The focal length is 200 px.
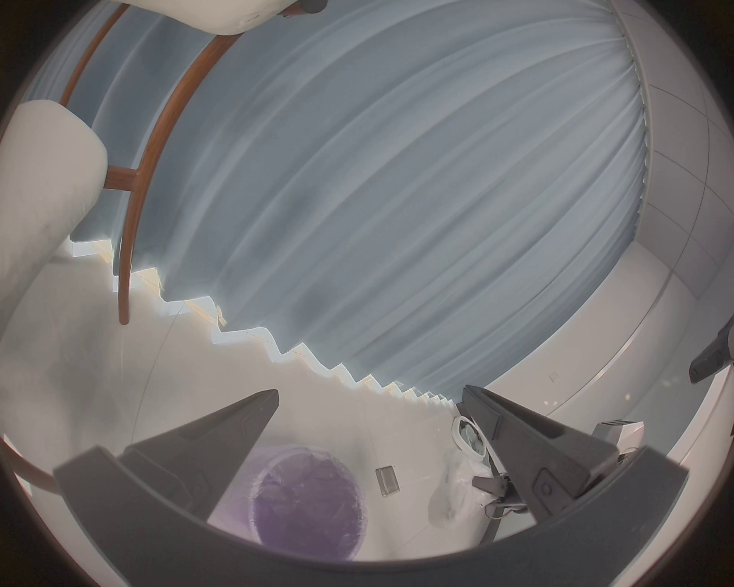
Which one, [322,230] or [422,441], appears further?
[422,441]

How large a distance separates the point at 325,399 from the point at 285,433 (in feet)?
0.780

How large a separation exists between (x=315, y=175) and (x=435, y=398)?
70.24 inches

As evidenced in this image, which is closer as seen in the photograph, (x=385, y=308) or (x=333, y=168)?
(x=333, y=168)

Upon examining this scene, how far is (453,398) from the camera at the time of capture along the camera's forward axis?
5.608 feet

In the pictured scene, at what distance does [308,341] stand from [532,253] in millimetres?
981

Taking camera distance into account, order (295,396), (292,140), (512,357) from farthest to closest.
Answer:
(512,357)
(295,396)
(292,140)

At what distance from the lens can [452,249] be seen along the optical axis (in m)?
0.601

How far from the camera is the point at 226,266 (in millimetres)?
498

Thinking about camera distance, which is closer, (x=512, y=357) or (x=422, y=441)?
(x=422, y=441)

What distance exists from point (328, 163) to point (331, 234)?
0.168 m

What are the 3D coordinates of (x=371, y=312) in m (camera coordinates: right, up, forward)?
(0.015, -0.063, 0.704)

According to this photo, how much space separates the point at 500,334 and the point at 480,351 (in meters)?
0.154

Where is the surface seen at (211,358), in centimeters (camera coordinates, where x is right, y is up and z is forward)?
(-45.0, -18.7, 47.3)

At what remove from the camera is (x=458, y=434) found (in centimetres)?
131.5

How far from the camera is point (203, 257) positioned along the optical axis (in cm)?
40.8

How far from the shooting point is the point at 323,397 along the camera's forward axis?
2.350 feet

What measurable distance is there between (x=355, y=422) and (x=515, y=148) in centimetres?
109.3

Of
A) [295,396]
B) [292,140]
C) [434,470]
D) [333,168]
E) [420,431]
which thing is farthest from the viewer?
[420,431]

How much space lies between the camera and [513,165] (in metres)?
0.402

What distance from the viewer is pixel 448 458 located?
104.5 cm

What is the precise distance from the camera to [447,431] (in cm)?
131.5

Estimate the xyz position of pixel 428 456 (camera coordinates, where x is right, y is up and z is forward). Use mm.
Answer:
(351, -928, 909)
